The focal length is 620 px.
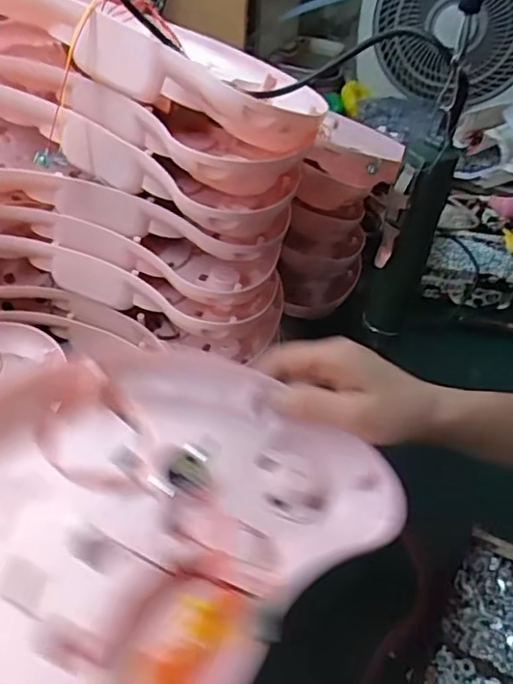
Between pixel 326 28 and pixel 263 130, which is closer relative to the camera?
pixel 263 130

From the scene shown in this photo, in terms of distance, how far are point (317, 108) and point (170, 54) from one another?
145mm

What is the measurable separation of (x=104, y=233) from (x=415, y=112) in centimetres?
70.4

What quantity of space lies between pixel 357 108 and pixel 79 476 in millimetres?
916

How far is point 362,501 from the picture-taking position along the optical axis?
41.2 centimetres

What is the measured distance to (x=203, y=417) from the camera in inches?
16.81

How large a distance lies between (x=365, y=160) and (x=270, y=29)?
573 millimetres

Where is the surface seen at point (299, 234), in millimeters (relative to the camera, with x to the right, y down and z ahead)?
(48, -124, 711)

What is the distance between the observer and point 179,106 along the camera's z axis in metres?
0.501

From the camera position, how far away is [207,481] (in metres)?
0.383

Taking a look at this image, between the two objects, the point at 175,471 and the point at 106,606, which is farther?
the point at 175,471

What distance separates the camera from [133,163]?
51.5 centimetres

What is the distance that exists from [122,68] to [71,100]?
0.073 m

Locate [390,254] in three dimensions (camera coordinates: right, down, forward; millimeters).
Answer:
(110, -73, 516)

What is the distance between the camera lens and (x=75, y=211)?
56.7 centimetres

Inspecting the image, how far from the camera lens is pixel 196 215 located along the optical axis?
0.480 metres

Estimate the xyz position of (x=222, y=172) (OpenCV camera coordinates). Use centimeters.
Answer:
(-2.6, -12.6, 45.3)

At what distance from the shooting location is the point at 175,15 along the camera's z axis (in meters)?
1.064

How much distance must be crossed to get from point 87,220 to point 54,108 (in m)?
0.102

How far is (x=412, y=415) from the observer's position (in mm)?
421

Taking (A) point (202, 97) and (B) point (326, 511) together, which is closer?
(B) point (326, 511)

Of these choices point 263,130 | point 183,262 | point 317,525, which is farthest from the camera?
point 183,262

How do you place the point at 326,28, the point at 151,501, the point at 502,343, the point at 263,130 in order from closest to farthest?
the point at 151,501 < the point at 263,130 < the point at 502,343 < the point at 326,28
